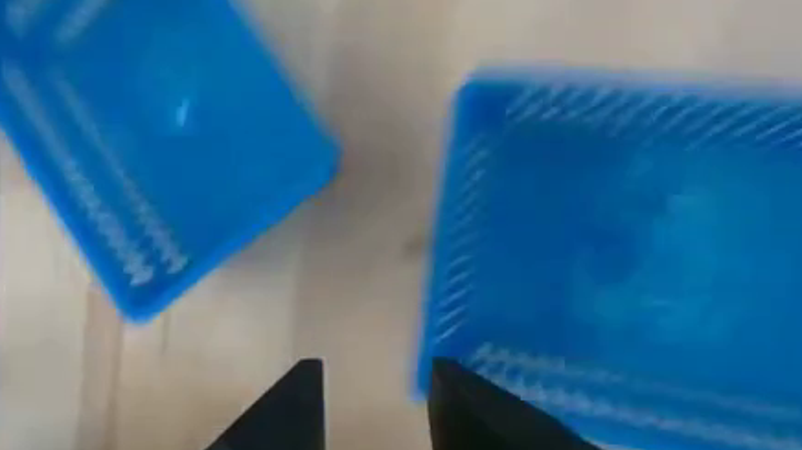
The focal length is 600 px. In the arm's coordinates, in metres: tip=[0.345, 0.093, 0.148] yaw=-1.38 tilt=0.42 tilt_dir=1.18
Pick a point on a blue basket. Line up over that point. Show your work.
Blue basket: pixel (164, 131)
Where the gripper would land: (480, 289)
Gap right in the image ≈ -0.152 m
Gap up in the image ≈ 0.071 m
Image right, in the arm's axes = (cos(yaw), sin(yaw)) = (cos(-1.38), sin(-1.38)) = (0.190, -0.982)
Image up, in the arm's axes = (-sin(yaw), cos(yaw)) = (0.982, 0.190)
Move = gap right · image right + gap up · image up = -0.152 · (0.190, -0.982) + 0.071 · (0.982, 0.190) = (0.041, 0.163) m
Target = tip + move = (0.345, 0.093) + (0.041, 0.163) = (0.386, 0.256) m
Distance to move = √(0.041² + 0.163²) = 0.168 m
Lined up already (within 0.02 m)? 0.168 ≥ 0.02, so no
